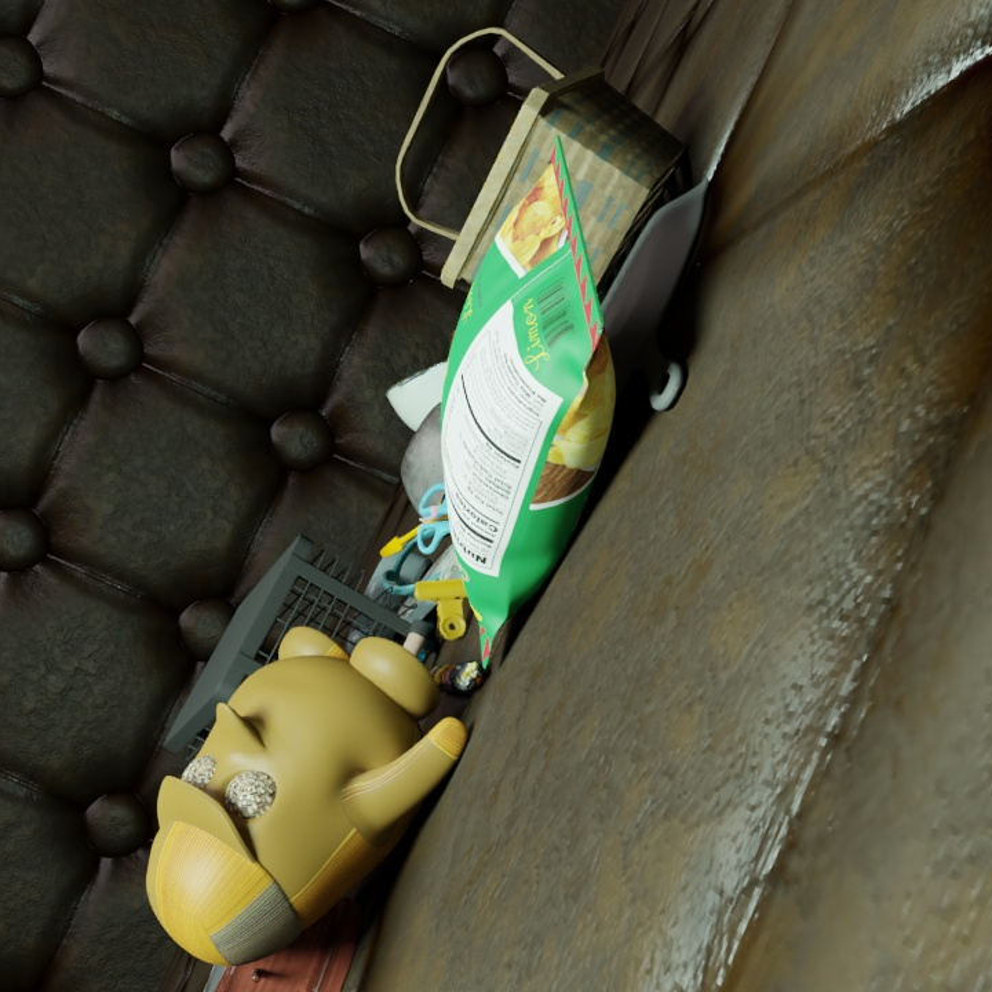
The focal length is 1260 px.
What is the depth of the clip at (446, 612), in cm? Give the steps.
Edge pixels: (451, 578), (451, 641)
Actual size ≈ 4.8 cm
Size in the image = 641 − 578 = 63 px
Depth = focal length × actual size ÷ size in the image = 1260 × 4.8 ÷ 63 = 96.0 cm
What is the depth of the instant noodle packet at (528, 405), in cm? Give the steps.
Edge pixels: (559, 143), (488, 667)
Actual size ≈ 31.4 cm
Size in the image = √((559 − 488)² + (667 − 143)²) = 529 px
Depth = focal length × actual size ÷ size in the image = 1260 × 31.4 ÷ 529 = 74.8 cm
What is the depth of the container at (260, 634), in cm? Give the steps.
Edge pixels: (334, 559), (170, 752)
Actual size ≈ 21.8 cm
Size in the image = √((334 − 170)² + (752 − 559)²) = 253 px
Depth = focal length × actual size ÷ size in the image = 1260 × 21.8 ÷ 253 = 108.6 cm
